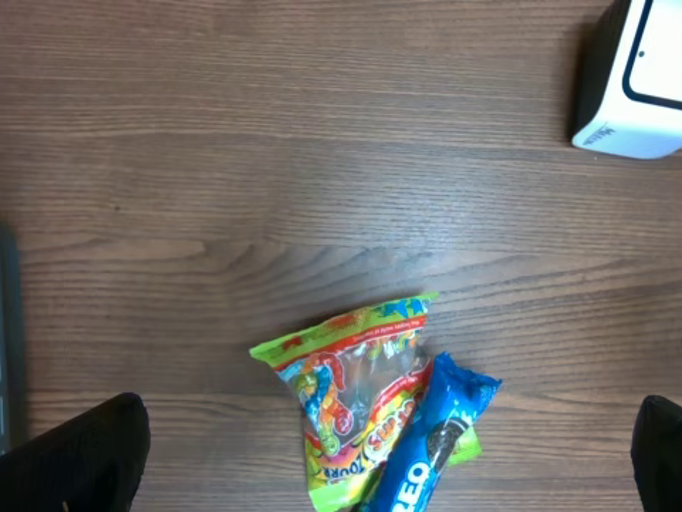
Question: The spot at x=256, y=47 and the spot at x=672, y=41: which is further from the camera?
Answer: The spot at x=256, y=47

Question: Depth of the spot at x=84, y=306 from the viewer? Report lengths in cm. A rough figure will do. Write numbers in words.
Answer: Thirty-eight centimetres

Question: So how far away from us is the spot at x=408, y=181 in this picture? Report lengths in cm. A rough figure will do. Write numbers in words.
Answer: Thirty-nine centimetres

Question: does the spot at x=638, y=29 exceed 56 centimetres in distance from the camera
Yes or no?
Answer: No

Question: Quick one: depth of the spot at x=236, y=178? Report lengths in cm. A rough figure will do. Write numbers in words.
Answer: Thirty-nine centimetres

